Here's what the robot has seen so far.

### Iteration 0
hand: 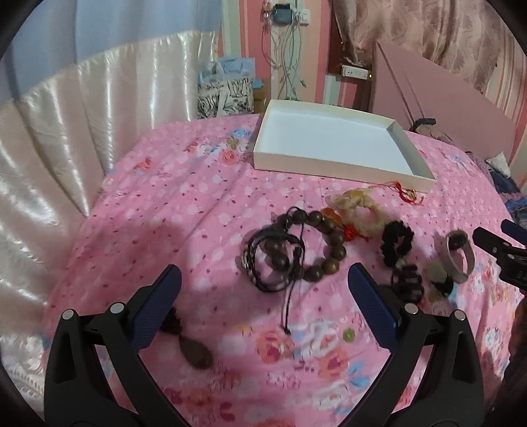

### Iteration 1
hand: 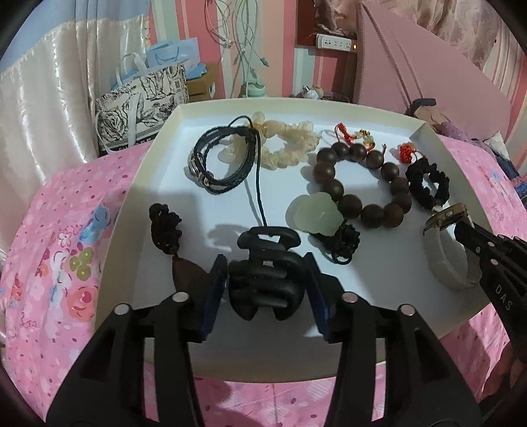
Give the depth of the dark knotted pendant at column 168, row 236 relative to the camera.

12.4 cm.

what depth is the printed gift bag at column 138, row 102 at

33.5 cm.

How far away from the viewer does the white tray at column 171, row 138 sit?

18.9 cm.

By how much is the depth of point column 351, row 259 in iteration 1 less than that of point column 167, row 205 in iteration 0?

12.3 cm.

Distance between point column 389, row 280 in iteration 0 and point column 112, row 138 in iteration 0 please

53.7 cm.

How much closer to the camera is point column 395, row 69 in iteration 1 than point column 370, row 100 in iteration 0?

29.5 cm.

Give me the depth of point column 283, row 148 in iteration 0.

35.4 cm.

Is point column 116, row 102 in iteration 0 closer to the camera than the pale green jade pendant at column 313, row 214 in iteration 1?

No.

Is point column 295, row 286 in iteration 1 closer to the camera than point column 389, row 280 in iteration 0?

Yes.

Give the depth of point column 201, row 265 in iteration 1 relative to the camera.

12.9 cm.

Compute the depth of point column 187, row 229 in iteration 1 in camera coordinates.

14.5 cm.

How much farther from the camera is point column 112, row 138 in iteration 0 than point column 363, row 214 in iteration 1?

18.7 cm.

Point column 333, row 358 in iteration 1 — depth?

9.2 cm.

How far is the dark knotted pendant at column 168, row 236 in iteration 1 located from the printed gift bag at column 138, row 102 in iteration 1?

38.8 cm.

